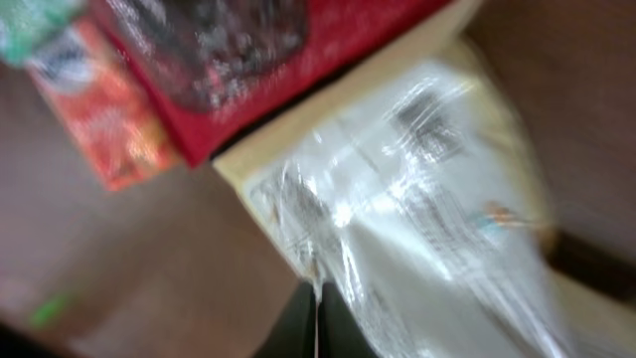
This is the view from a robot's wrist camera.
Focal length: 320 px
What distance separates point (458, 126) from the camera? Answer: 138 millimetres
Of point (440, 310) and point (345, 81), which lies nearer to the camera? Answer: Point (345, 81)
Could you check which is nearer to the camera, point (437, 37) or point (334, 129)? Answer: Point (437, 37)
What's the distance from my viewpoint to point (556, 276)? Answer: 156 millimetres
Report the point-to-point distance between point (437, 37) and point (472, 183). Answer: 65 millimetres
